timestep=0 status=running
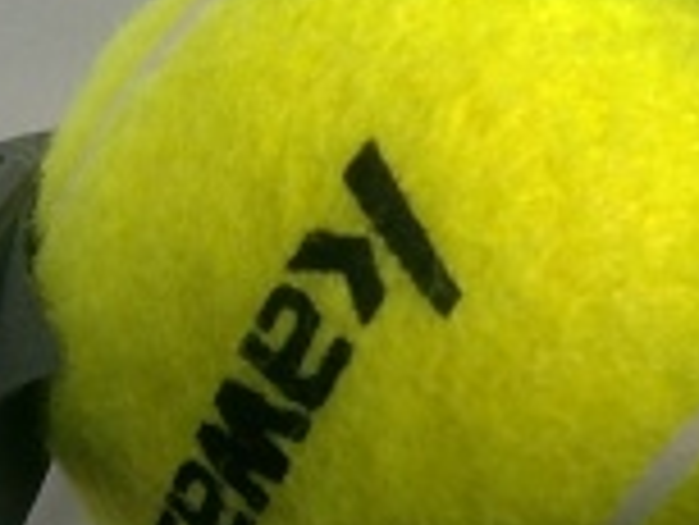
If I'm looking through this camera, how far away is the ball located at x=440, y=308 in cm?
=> The distance from the camera to the ball located at x=440, y=308 comes out to 5.6 centimeters.
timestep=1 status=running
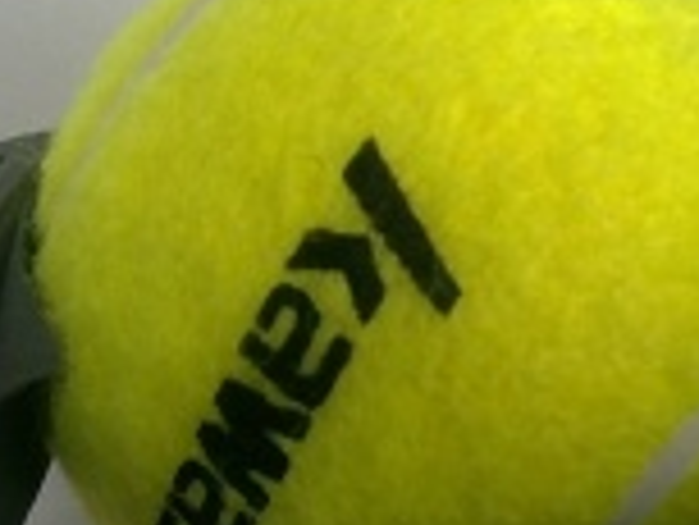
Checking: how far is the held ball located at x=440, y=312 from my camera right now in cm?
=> In this image, the depth of the held ball located at x=440, y=312 is roughly 5.4 centimeters.
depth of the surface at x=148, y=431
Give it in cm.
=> The surface at x=148, y=431 sits 6.2 centimeters from the camera.
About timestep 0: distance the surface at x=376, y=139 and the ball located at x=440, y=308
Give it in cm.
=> The 3D distance between the surface at x=376, y=139 and the ball located at x=440, y=308 comes to 1.0 centimeters.
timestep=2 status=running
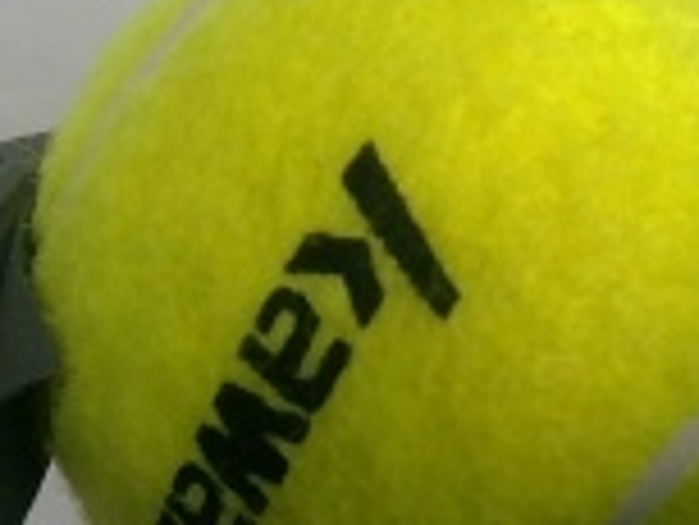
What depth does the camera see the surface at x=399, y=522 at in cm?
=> In camera coordinates, the surface at x=399, y=522 has a depth of 6.7 centimeters.
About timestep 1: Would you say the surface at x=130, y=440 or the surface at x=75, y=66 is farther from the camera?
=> Comparing how far the surface at x=130, y=440 and the surface at x=75, y=66 are from the camera, the farther is the surface at x=75, y=66.
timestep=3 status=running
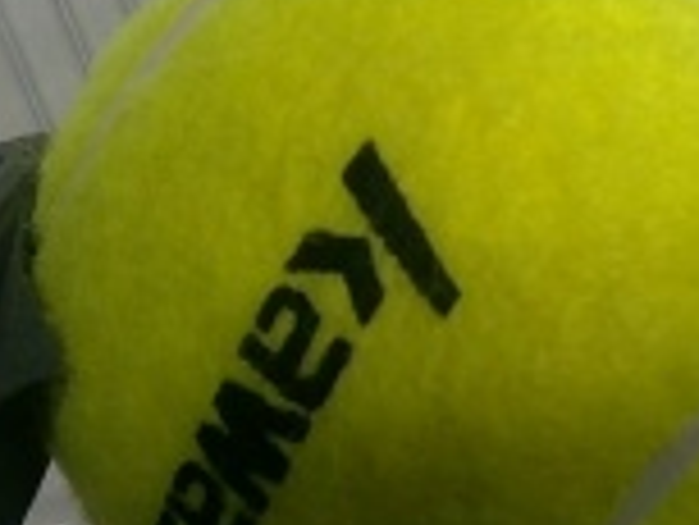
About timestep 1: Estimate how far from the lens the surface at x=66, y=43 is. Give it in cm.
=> The camera sees the surface at x=66, y=43 at a depth of 13.8 centimeters.
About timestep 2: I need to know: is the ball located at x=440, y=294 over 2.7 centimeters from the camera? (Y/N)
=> Y
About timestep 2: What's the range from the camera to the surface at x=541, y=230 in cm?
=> The range from the camera to the surface at x=541, y=230 is 6.4 centimeters.
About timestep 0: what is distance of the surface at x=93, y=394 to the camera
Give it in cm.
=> Measured from the camera, the surface at x=93, y=394 is 6.9 centimeters away.
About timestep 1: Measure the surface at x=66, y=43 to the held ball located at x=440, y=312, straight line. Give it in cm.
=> The surface at x=66, y=43 and the held ball located at x=440, y=312 are 10.1 centimeters apart.
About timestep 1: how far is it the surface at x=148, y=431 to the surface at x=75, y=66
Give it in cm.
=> Measured point to point, the surface at x=148, y=431 and the surface at x=75, y=66 are 9.0 centimeters apart.
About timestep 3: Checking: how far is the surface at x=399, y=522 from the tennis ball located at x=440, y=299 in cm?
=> Going straight from the surface at x=399, y=522 to the tennis ball located at x=440, y=299 covers 1.4 centimeters.
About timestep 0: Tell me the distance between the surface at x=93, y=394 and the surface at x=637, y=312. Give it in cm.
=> The actual distance between the surface at x=93, y=394 and the surface at x=637, y=312 is close to 3.7 centimeters.
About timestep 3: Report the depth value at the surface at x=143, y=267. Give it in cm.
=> The surface at x=143, y=267 sits 6.4 centimeters from the camera.
